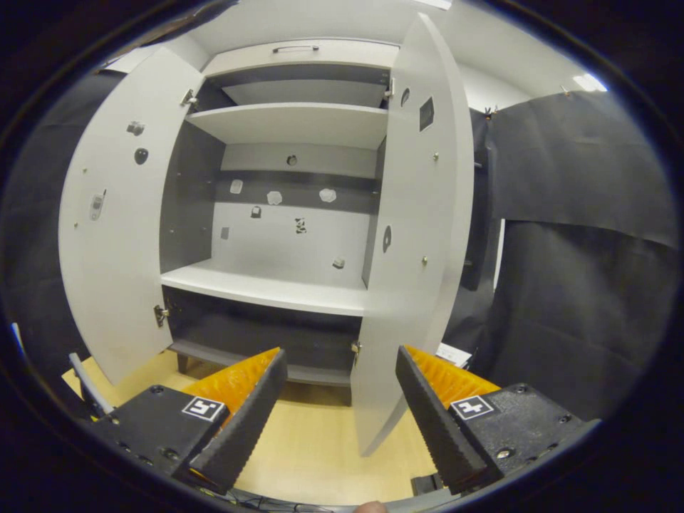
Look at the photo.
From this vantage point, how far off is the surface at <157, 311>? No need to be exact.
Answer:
Estimated at 40 centimeters.
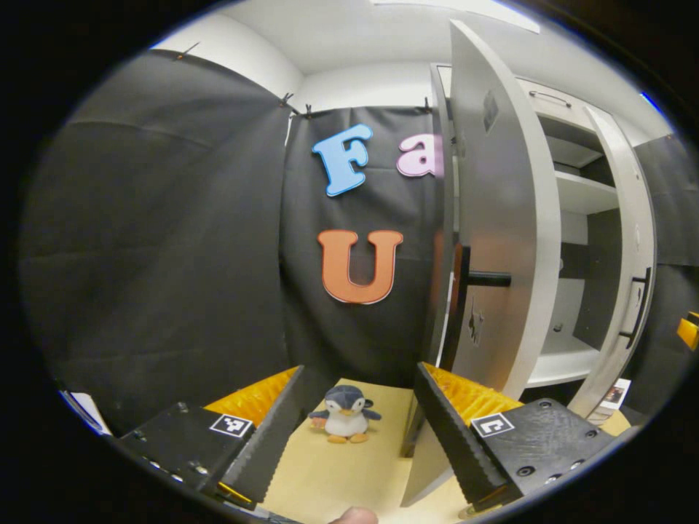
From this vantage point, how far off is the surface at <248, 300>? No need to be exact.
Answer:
Estimated at 78 centimeters.
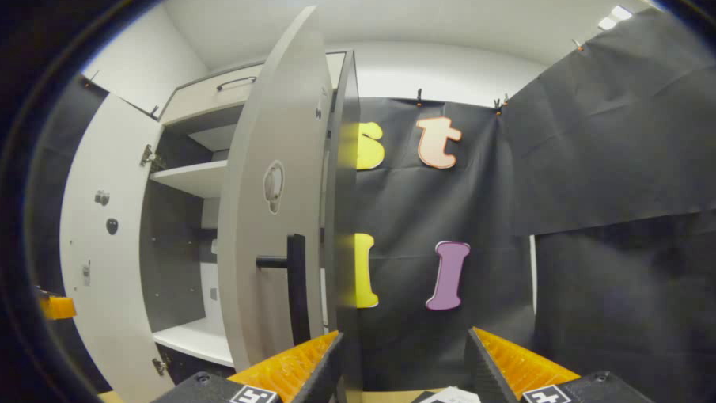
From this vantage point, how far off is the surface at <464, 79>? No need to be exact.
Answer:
Estimated at 122 centimeters.
